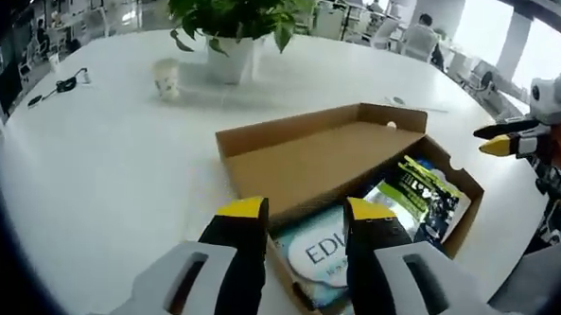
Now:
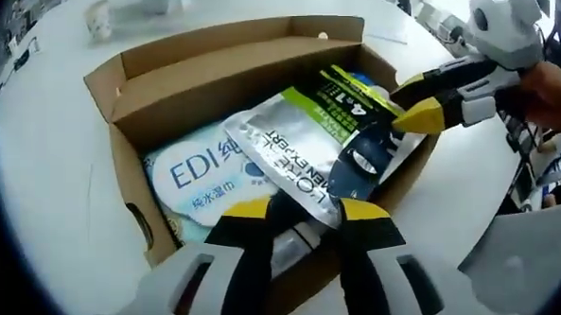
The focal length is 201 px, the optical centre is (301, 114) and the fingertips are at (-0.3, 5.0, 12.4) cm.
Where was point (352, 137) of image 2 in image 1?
[424, 215]
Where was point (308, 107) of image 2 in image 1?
[396, 196]
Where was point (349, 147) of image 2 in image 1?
[423, 222]
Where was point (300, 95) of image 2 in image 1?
[389, 186]
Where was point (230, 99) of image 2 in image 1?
[341, 192]
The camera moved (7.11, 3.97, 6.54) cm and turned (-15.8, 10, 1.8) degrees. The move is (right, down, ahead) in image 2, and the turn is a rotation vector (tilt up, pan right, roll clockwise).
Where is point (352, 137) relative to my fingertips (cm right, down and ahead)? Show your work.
Match in image 1: (424, 215)
Lens distortion: too large to triangulate
Estimated depth ≈ 17.1 cm
Right of the camera ≈ 4.5 cm
Down from the camera ≈ 2.0 cm
Offset = (right, down, depth) - fingertips = (4.5, 2.0, 17.1) - (-0.3, 5.0, 12.4) = (4.8, -3.0, 4.7) cm
Between the fingers? no
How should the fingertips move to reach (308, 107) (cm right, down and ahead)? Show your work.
Match in image 1: (396, 196)
Lens distortion: too large to triangulate
Estimated depth ≈ 18.0 cm
Right of the camera = (x - centre x) · depth / focal length = (308 - 301) · 18.0 / 201 = 0.6 cm
Down from the camera = (y - centre y) · depth / focal length = (107 - 114) · 18.0 / 201 = -0.6 cm
Offset = (right, down, depth) - fingertips = (0.6, -0.6, 18.0) - (-0.3, 5.0, 12.4) = (0.9, -5.6, 5.6) cm
Between the fingers? no
